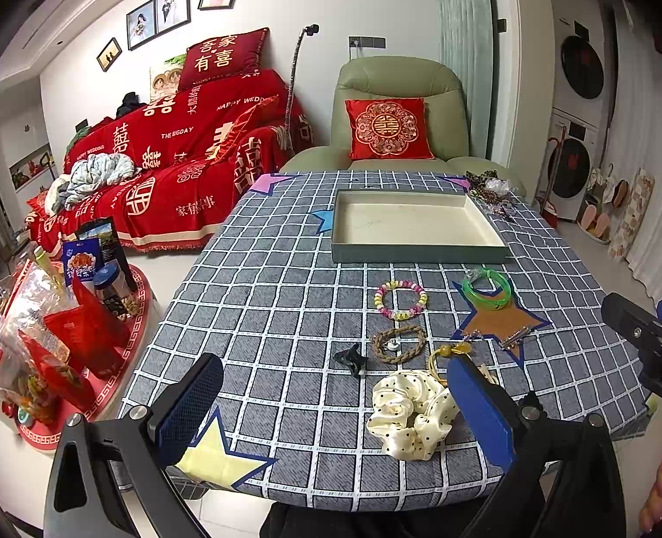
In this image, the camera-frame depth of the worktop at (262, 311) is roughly 341 millimetres.
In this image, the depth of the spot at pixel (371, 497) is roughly 163 millimetres.
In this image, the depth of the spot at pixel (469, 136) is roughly 1283 millimetres.
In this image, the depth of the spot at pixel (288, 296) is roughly 360 millimetres.
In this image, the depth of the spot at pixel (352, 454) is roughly 198 millimetres.
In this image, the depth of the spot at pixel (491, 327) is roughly 293 millimetres.
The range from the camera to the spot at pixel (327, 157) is 1077 millimetres.
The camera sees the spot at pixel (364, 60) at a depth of 1232 millimetres.
